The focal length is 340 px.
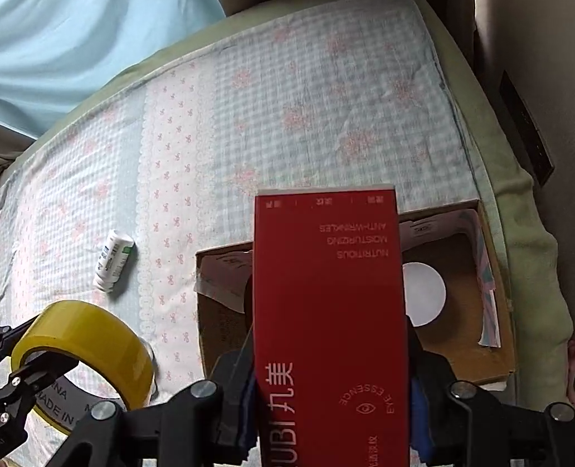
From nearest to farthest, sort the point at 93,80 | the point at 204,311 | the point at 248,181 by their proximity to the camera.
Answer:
the point at 204,311, the point at 248,181, the point at 93,80

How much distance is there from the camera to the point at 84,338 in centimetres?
16.1

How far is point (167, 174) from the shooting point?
0.581 m

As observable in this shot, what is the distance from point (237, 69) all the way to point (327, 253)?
23.37 inches

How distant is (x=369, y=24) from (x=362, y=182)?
30.5 centimetres

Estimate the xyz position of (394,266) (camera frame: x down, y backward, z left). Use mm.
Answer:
(9, -88, -29)

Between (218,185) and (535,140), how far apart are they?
606mm

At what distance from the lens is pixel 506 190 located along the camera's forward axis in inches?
14.61

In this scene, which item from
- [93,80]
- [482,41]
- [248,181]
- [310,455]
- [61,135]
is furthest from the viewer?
[93,80]

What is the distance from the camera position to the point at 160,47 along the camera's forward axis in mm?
932

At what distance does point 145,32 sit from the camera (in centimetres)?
85.9

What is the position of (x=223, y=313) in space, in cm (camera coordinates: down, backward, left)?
(9.7, -40.5, 8.0)

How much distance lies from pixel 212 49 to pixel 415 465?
78.0 centimetres

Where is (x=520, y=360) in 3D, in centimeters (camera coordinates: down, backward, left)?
(15.2, -31.3, -27.0)

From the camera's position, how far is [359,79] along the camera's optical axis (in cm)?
48.1

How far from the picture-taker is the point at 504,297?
0.253 metres

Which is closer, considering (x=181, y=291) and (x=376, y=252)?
(x=376, y=252)

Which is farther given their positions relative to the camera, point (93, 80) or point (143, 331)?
point (93, 80)

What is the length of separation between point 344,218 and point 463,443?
0.219 ft

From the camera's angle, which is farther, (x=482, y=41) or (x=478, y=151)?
(x=482, y=41)

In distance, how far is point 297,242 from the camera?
95 millimetres

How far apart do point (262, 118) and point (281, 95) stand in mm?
50

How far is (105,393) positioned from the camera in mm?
533
